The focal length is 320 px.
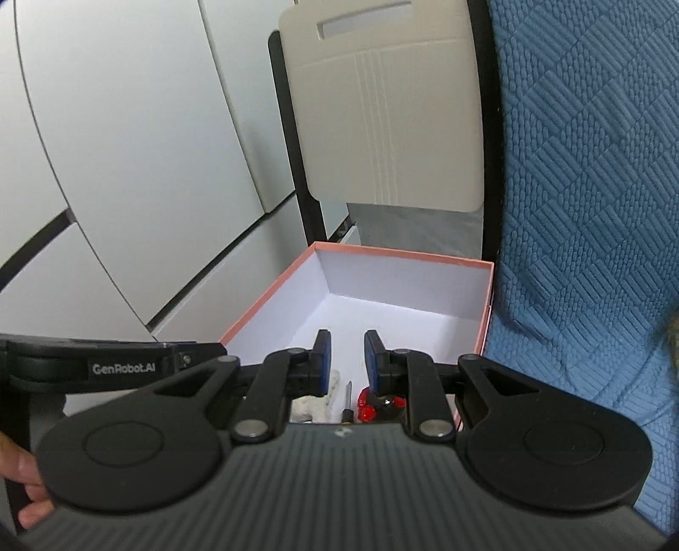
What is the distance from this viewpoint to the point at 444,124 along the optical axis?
0.353 m

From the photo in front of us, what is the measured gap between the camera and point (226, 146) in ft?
1.875

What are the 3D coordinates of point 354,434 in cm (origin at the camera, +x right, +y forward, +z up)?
(0.2, 5.7, -3.2)

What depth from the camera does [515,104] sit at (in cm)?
30.0

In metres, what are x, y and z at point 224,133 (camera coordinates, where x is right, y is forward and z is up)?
(-0.247, 0.559, 0.285)

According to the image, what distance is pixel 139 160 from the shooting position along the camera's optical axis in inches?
16.24

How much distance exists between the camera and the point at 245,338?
450 millimetres

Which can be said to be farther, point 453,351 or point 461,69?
point 453,351

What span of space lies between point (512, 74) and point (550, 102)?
5.8cm

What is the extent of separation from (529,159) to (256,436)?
0.404 metres

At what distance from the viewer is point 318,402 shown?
1.190ft

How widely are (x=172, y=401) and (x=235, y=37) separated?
2.301 feet

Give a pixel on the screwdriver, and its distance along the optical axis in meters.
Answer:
(348, 403), 0.390 meters

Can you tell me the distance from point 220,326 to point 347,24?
2.066 ft

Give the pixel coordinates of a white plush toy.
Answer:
(316, 403)

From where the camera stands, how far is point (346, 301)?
1.834ft

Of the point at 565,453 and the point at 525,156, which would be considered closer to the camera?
the point at 565,453

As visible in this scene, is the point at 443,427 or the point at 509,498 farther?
the point at 443,427

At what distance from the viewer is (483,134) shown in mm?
332

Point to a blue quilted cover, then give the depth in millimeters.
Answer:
(586,212), 318 millimeters
